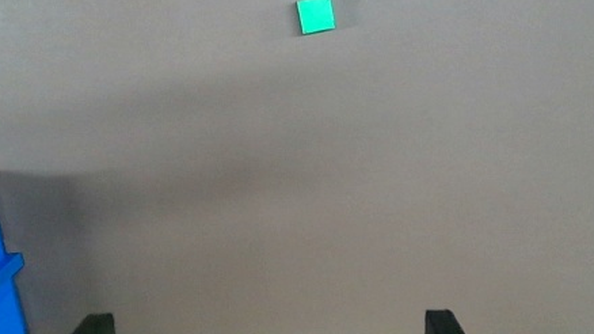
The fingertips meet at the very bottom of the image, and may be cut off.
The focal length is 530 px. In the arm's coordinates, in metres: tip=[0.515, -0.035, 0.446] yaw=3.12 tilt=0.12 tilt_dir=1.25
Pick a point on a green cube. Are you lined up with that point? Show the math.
Green cube: pixel (316, 11)
Where the gripper would land: (306, 89)
Gap right in the image ≈ 0.012 m
Gap up in the image ≈ 0.088 m
Image right, in the arm's axes = (cos(yaw), sin(yaw)) = (cos(3.12), sin(3.12)) = (-1.000, 0.022)
Image up, in the arm's axes = (-sin(yaw), cos(yaw)) = (-0.022, -1.000)
Move = gap right × image right + gap up × image up = 0.012 × (-1.000, 0.022) + 0.088 × (-0.022, -1.000) = (-0.014, -0.088) m
Target = tip + move = (0.515, -0.035) + (-0.014, -0.088) = (0.501, -0.123) m
Length of the move = √((-0.014)² + (-0.088)²) = 0.089 m
Lined up (within 0.02 m)? 0.089 ≥ 0.02, so no
